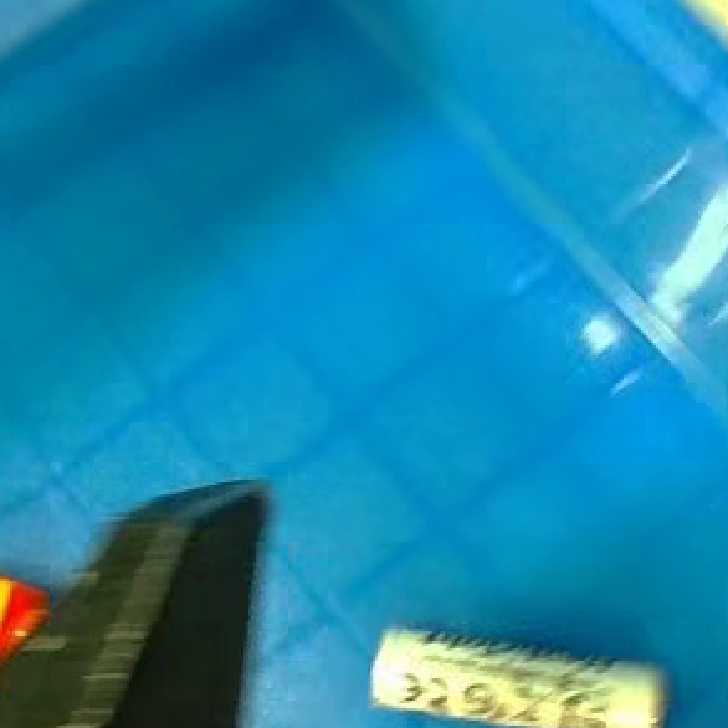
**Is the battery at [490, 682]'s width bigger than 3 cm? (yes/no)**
No.

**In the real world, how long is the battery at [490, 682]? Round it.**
Maybe 5 cm.

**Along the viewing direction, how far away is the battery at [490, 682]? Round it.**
That's 16 cm.

